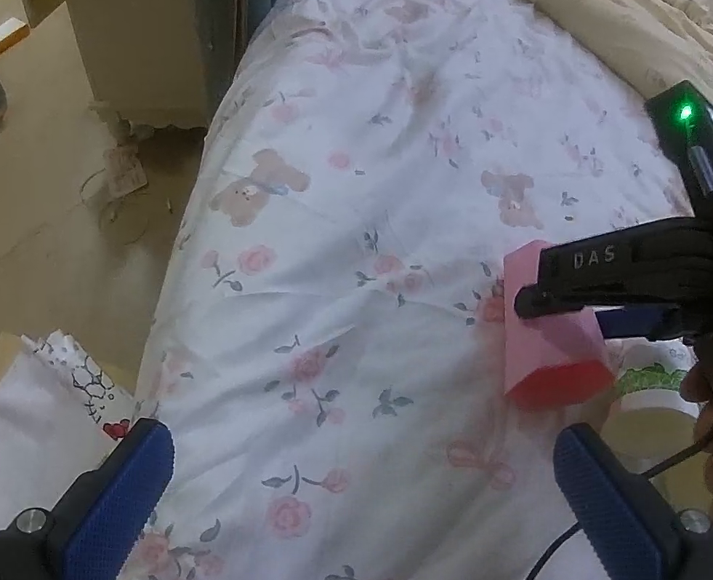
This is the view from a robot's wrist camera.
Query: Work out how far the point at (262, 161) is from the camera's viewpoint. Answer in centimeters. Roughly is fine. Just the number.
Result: 30
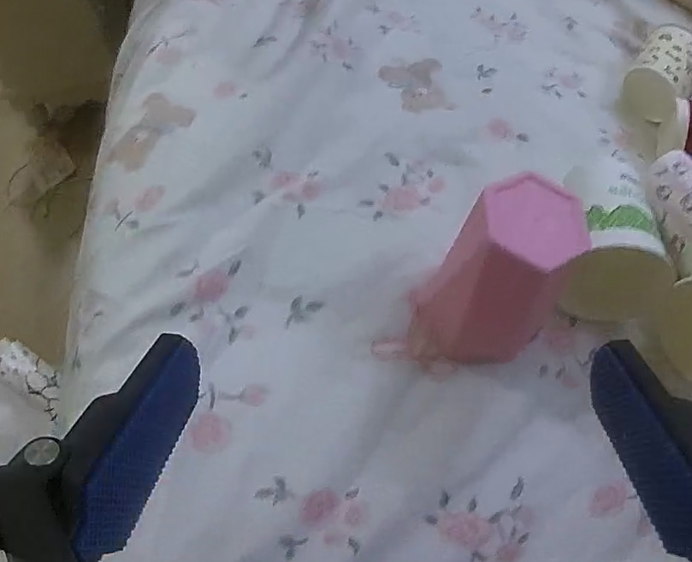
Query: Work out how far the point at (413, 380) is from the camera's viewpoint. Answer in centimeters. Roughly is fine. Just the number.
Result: 27
